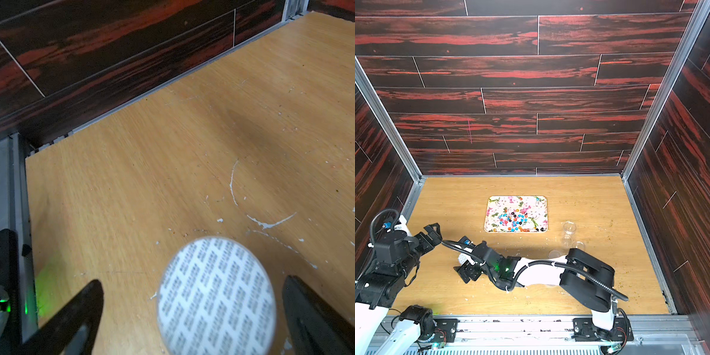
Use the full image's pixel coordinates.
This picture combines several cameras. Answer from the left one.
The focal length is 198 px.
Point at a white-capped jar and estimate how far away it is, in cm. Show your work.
Position in the image: (216, 294)
Edge pixels: (156, 296), (273, 296)
Size in pixels = 273 - 156 = 117 px
Real size ≈ 5.4 cm
Distance from the camera = focal length × real size / size in pixels = 198 × 5.4 / 117 = 9.1 cm
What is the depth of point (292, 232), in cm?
21.8
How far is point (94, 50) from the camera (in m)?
0.37
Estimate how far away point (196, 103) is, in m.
0.36
